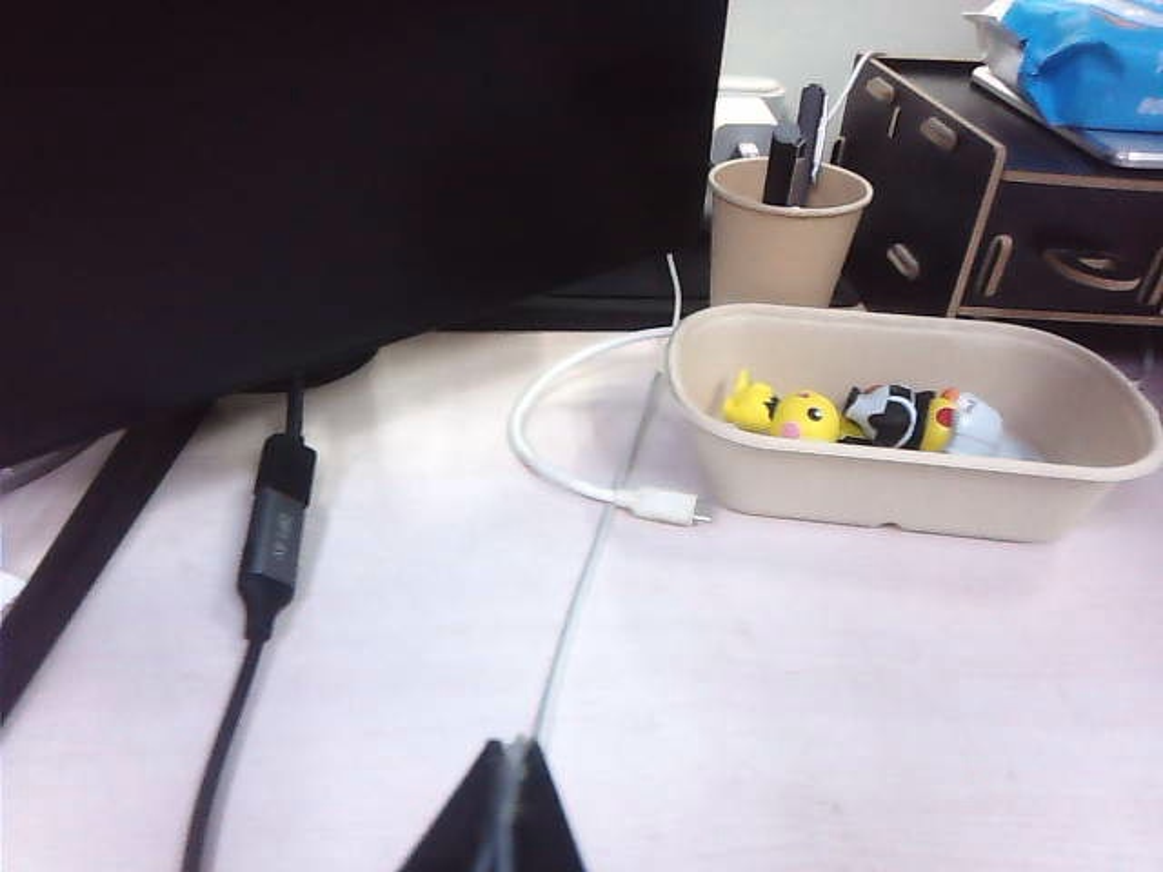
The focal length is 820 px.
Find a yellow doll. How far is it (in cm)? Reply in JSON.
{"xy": [787, 415], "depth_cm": 34.4}
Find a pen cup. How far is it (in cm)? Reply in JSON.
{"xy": [784, 227], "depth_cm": 36.5}
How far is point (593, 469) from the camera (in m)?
0.354
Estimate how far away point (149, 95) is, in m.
0.244
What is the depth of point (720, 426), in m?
0.300
